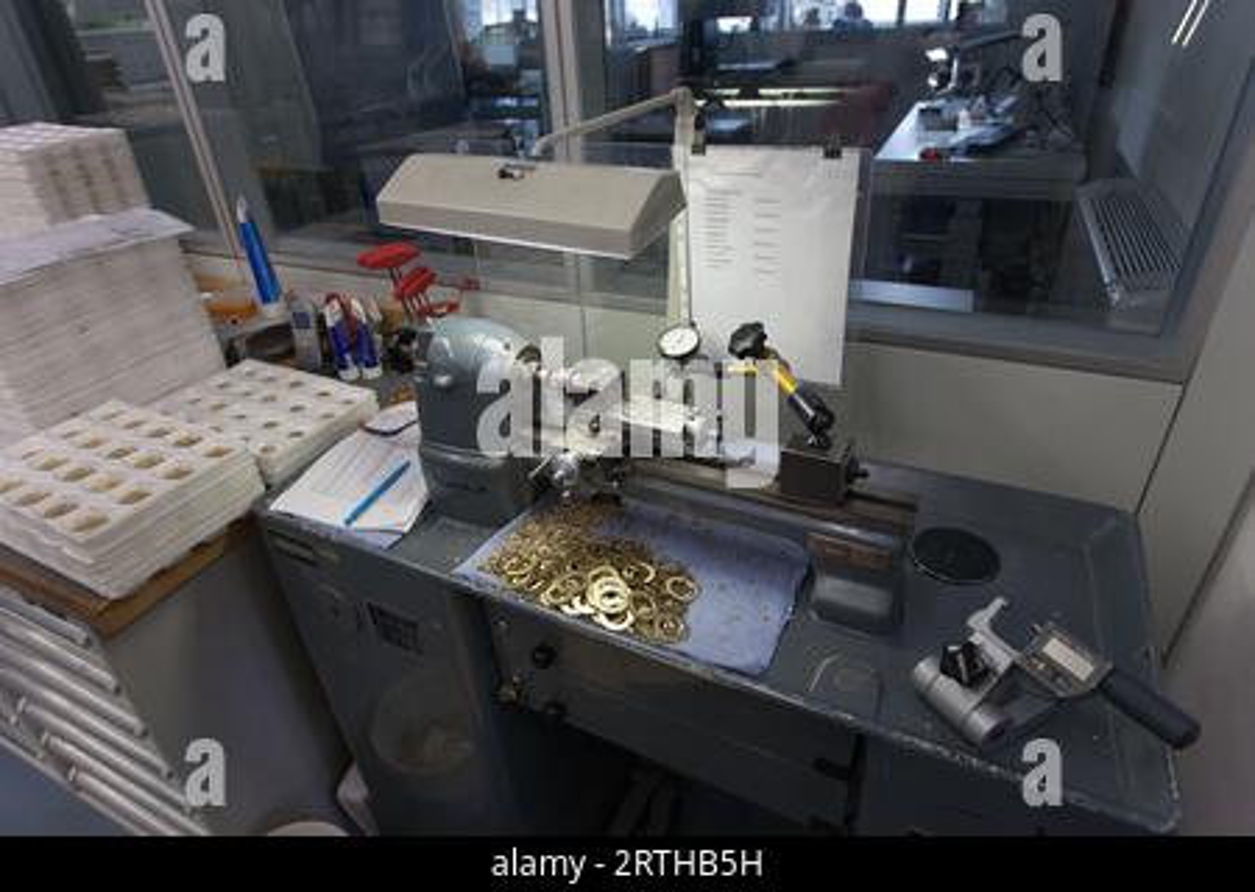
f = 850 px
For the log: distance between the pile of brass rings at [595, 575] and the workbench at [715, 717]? Looks like 202 mm.
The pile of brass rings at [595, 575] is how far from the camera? 898 mm from the camera.
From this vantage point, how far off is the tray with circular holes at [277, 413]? 1189 mm.
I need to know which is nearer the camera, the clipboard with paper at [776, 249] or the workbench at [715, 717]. Closer: the workbench
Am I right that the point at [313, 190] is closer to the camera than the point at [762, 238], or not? no
